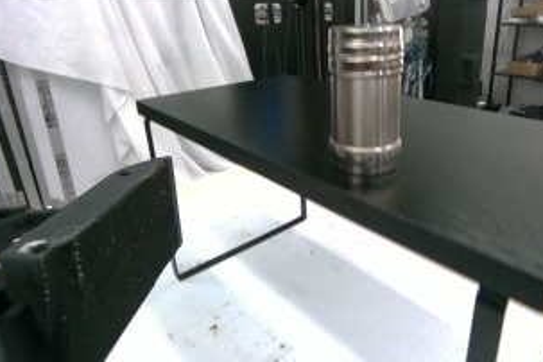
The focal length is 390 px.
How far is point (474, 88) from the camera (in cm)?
248.2
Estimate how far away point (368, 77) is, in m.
0.199
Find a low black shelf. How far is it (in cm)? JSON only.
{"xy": [490, 174], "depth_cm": 21.7}
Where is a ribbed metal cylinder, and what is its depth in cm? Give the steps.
Position in the image: (364, 99)
Opposite edges: (332, 106), (400, 106)
Size in pixels = 400 − 332 = 68 px
True size ≈ 3.7 cm
Depth = focal length × true size / size in pixels = 390 × 3.7 / 68 = 21.2 cm
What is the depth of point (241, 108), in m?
0.369
